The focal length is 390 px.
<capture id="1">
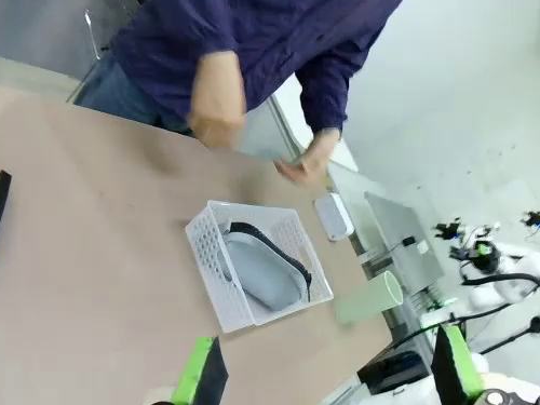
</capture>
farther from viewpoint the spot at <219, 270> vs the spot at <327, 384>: The spot at <327, 384>
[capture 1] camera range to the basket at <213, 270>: 0.614 meters
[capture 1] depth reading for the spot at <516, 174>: 2.838 meters
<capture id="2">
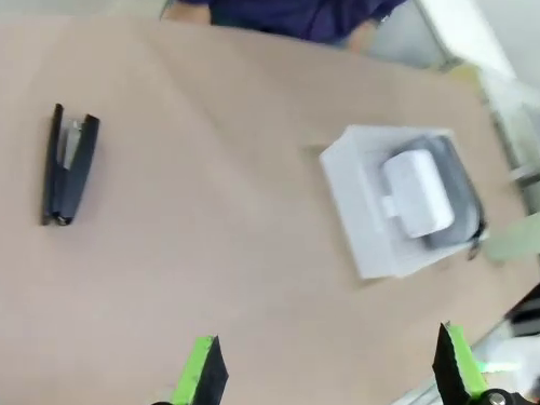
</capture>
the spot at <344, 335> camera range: 0.487 meters
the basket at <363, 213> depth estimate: 0.511 meters
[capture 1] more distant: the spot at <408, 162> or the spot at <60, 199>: The spot at <408, 162>
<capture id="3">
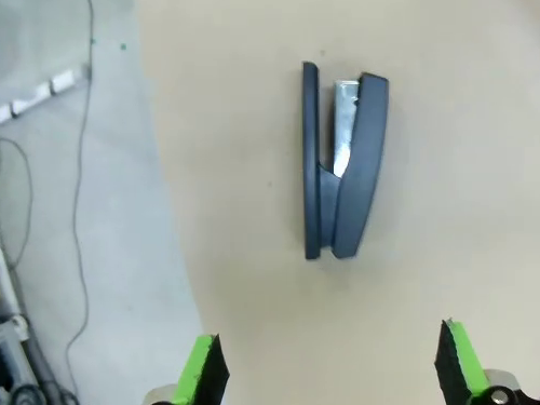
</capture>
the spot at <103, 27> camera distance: 1.219 meters
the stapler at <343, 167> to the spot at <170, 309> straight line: 1.186 meters
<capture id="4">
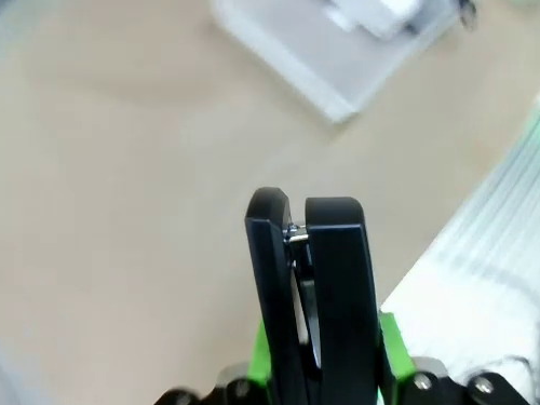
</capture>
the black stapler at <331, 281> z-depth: 0.120 meters
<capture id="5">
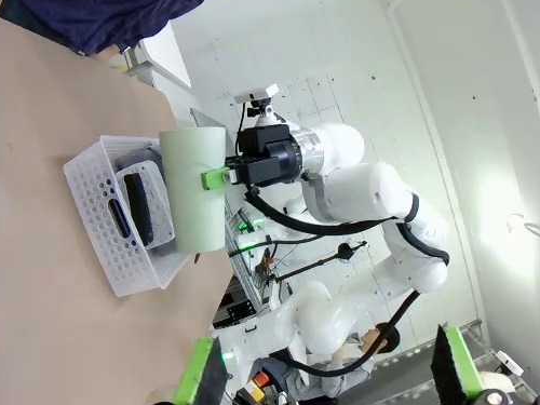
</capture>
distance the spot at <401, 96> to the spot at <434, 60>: 0.582 meters
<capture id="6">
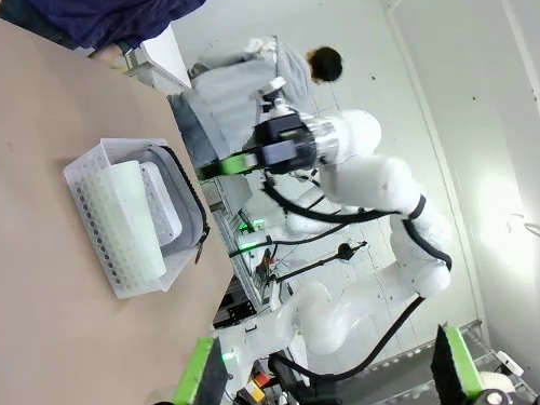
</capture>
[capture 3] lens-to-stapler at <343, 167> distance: 0.230 meters
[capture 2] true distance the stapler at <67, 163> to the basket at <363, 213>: 0.366 meters
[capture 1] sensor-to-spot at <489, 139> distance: 2.990 meters
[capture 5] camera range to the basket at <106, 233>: 0.485 meters
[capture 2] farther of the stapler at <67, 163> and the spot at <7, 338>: The stapler at <67, 163>
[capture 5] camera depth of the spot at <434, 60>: 2.762 meters
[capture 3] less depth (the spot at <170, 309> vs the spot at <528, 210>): The spot at <528, 210>
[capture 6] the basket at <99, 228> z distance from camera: 0.485 meters
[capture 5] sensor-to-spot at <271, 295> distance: 2.113 meters
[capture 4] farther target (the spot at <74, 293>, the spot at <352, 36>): The spot at <352, 36>
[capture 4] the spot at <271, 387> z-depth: 0.113 meters
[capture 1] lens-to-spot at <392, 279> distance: 0.879 meters
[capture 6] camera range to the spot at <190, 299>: 0.758 meters
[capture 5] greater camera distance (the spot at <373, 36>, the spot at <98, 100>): The spot at <373, 36>
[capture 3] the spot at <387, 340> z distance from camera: 0.264 meters
